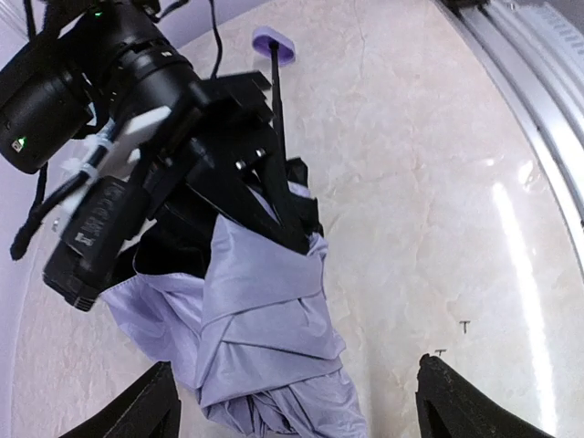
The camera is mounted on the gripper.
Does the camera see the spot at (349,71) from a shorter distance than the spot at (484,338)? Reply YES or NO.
NO
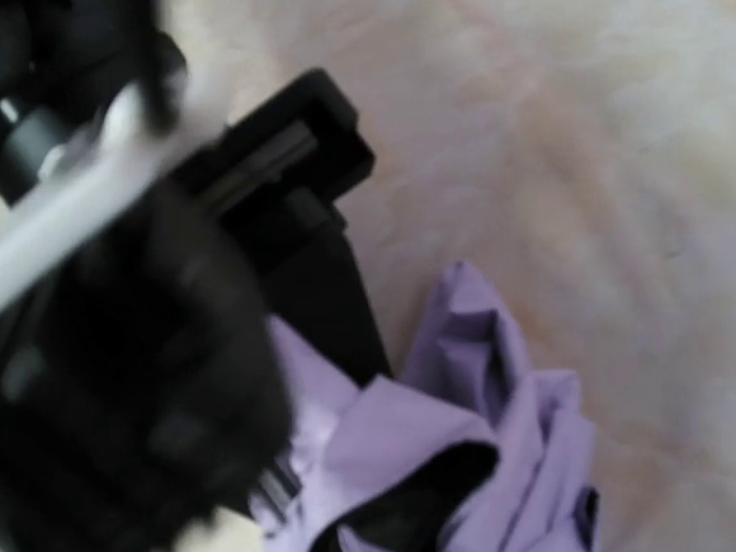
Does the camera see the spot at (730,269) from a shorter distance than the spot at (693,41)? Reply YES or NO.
YES
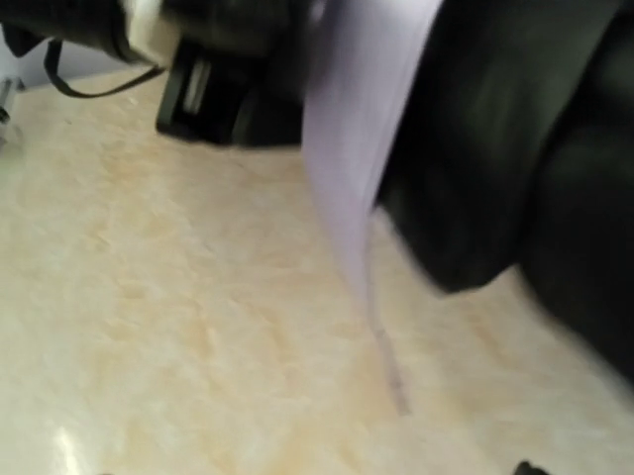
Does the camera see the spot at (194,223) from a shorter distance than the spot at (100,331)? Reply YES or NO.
NO
